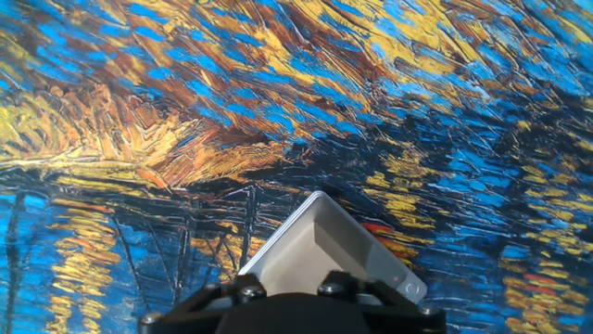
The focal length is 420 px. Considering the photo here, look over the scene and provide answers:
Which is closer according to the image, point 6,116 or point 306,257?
point 306,257

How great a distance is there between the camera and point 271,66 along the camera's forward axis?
342 mm

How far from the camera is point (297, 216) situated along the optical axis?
0.342 m

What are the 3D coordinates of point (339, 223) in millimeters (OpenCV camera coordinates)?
(33, 50, 344)

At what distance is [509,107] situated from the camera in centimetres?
34.4

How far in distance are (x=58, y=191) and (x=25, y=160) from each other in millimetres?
38

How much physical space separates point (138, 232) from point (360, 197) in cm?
19.1

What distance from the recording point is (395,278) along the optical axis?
1.144 feet

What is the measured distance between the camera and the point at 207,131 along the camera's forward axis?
343 millimetres

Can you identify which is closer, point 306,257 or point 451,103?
point 306,257

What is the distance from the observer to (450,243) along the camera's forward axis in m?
0.355

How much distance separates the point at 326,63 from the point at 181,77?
11.9 cm

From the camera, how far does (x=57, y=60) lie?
342mm

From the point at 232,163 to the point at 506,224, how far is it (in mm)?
235

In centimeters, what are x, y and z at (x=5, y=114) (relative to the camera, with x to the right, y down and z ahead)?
(-24.3, -4.0, 34.6)

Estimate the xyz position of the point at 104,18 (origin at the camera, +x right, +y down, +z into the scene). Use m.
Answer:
(-0.157, -0.116, 0.338)

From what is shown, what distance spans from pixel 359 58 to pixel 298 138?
82 millimetres

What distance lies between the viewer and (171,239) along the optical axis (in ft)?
1.170

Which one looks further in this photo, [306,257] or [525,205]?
[525,205]

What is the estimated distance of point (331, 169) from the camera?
0.350 m

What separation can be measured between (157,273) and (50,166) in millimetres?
125
